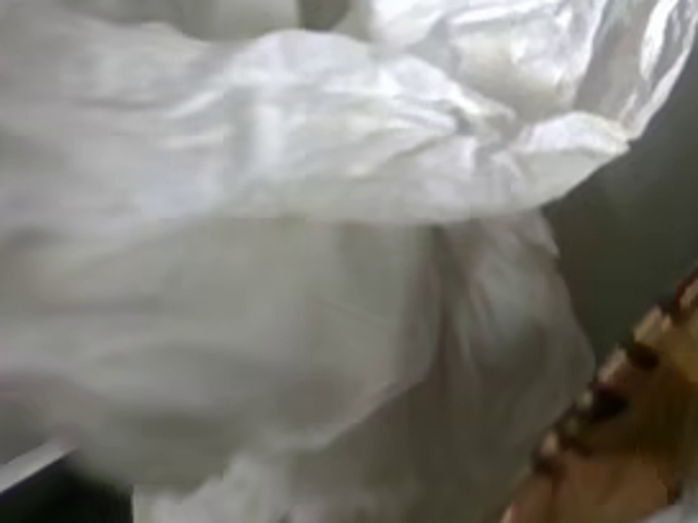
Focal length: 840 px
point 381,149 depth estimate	4.5 inches
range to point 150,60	4.7 inches
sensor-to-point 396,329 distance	4.7 inches
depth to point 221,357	4.9 inches
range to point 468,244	4.7 inches
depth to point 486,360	4.7 inches
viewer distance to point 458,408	4.8 inches
